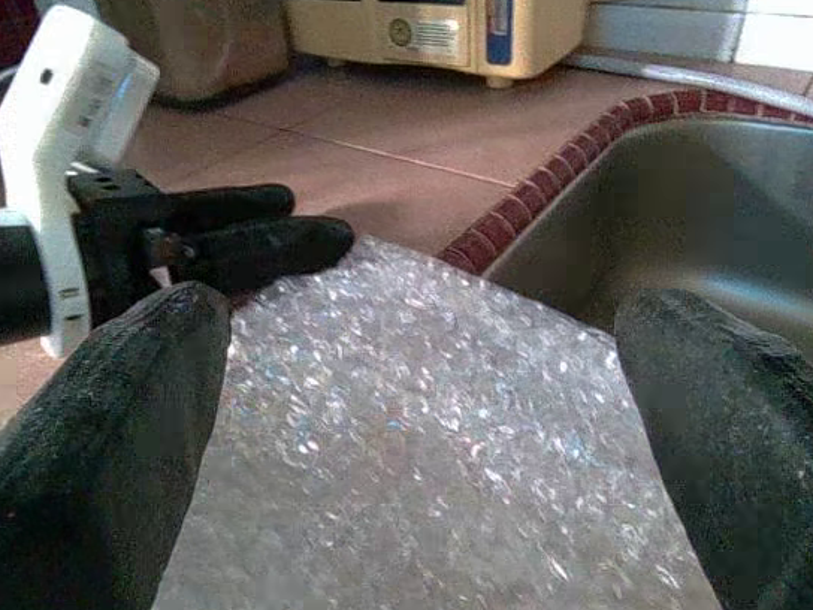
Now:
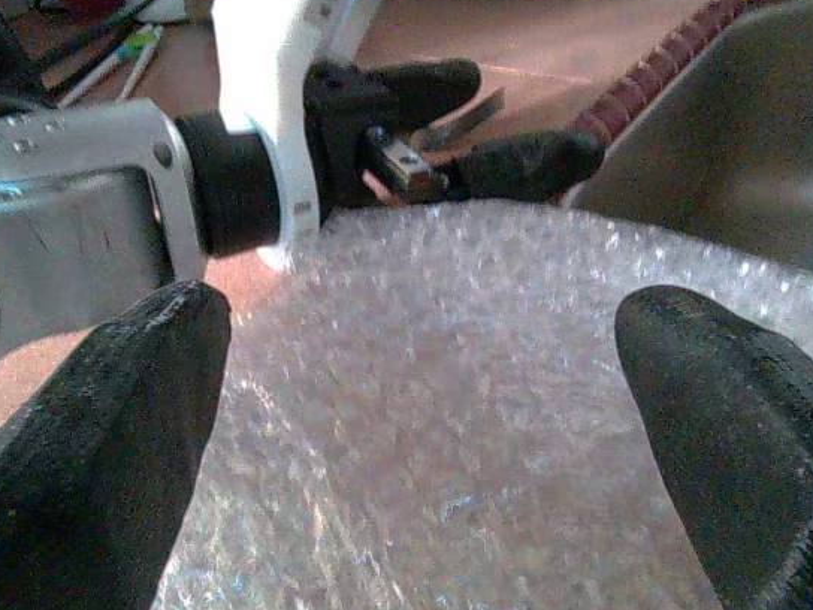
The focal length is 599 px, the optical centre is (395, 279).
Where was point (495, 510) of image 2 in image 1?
[394, 593]
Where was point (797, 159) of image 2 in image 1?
[677, 255]
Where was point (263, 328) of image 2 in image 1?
hidden
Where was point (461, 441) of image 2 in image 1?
[366, 527]
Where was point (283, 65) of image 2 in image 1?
moved
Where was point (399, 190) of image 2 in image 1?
moved
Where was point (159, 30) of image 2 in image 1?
hidden
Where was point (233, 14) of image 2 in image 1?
moved
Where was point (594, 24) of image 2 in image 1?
[504, 127]
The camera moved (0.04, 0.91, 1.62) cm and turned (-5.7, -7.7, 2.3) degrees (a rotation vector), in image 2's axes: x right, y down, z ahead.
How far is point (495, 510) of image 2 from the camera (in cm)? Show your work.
In image 1: (394, 593)
Lens distortion: small
Corrected for the turn = (394, 593) rotated by (5.7, 7.7, -2.3) degrees = (484, 521)
Shift in x = 484 - 495 = -11 px
Pixels from centre = 484 - 395 = 89 px
Depth = (focal length * move right - pixels from centre * move ahead) / shift = (599 * 0.04 - 89 * 1.62) / (-11) = (23.96 - 144.18) / (-11) = -120.22 / (-11) = 10.9 cm
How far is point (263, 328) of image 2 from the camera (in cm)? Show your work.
In image 1: hidden, so can't triangulate
Depth ~ 17.9 cm
